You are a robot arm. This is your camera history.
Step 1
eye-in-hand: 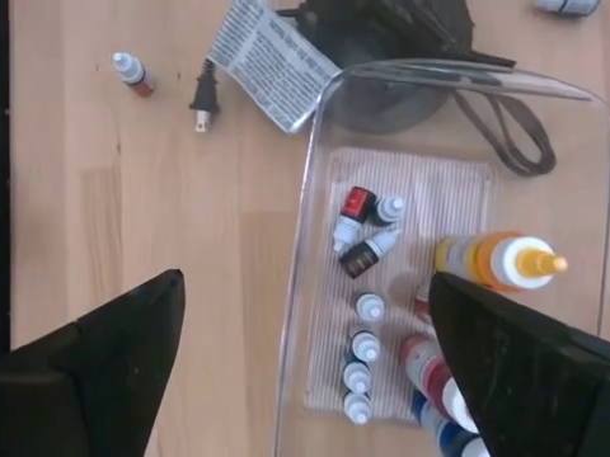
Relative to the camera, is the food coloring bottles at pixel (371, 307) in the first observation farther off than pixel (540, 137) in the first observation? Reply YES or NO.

NO

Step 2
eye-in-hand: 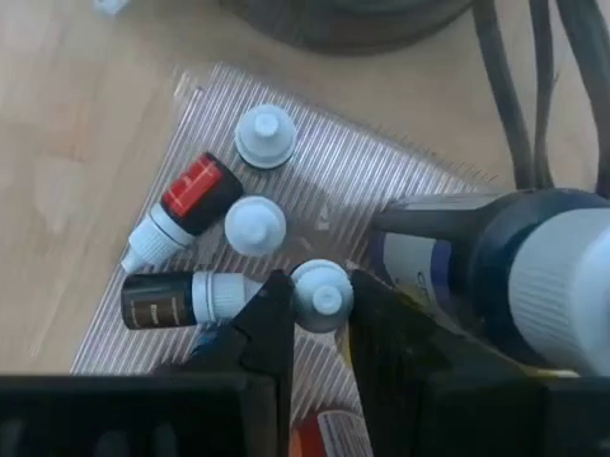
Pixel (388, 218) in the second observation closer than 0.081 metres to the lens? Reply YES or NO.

NO

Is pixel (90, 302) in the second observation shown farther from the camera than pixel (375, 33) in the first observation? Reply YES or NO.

NO

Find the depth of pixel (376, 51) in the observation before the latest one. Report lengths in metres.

0.301 metres

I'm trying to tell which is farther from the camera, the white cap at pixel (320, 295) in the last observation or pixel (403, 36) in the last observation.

Pixel (403, 36) in the last observation

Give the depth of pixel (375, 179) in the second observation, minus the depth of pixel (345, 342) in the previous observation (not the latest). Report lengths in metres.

-0.157 metres

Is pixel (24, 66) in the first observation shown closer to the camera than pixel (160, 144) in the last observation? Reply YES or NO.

NO

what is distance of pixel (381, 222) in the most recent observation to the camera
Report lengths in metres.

0.144 metres

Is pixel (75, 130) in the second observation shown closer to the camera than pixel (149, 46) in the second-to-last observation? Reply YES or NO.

YES

